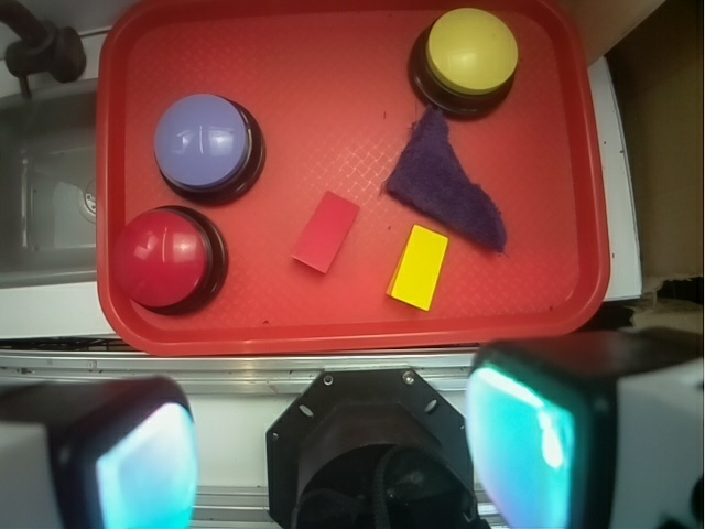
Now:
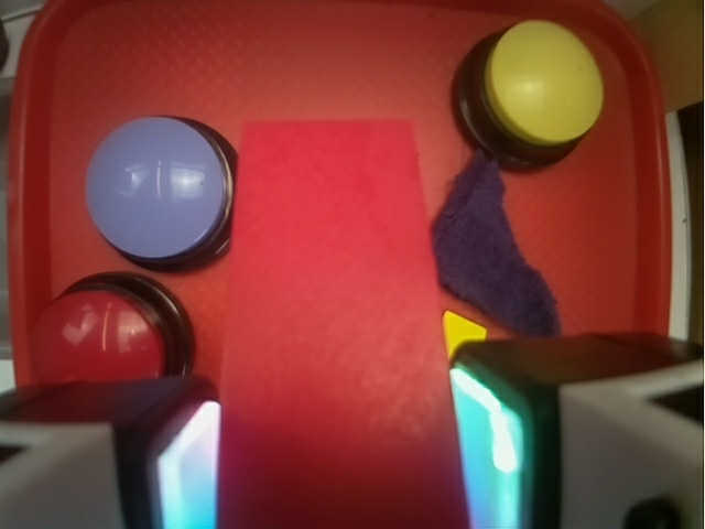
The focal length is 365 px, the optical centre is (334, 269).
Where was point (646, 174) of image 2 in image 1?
[574, 115]
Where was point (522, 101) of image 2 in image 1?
[452, 63]
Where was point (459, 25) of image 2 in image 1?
[412, 20]
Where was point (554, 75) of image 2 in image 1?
[474, 42]
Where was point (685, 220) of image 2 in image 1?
[622, 152]
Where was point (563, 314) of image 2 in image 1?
[512, 227]
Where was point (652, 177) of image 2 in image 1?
[579, 116]
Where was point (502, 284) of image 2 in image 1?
[453, 199]
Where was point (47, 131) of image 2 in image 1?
[122, 114]
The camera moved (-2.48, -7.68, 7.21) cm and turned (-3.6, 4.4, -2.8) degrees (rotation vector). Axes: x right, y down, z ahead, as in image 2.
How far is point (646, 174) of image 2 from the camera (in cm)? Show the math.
In image 1: (574, 115)
Lens distortion: too large to triangulate
Depth ≈ 23.1 cm
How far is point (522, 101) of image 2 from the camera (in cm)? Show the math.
In image 1: (452, 63)
Lens distortion: too large to triangulate
Depth ≈ 18.7 cm
